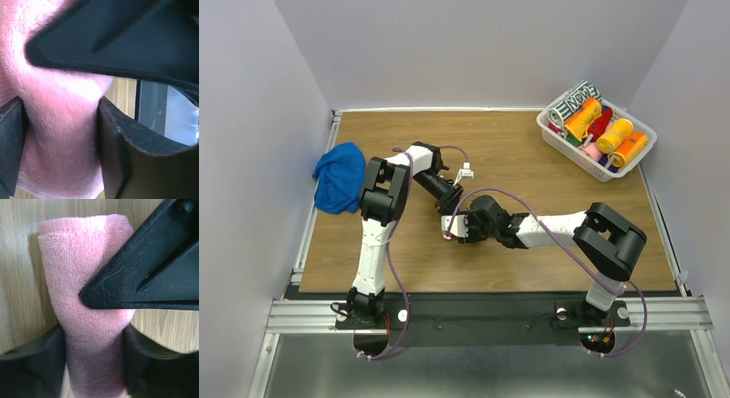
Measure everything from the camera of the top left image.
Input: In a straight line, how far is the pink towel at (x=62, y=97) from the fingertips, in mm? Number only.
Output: 30
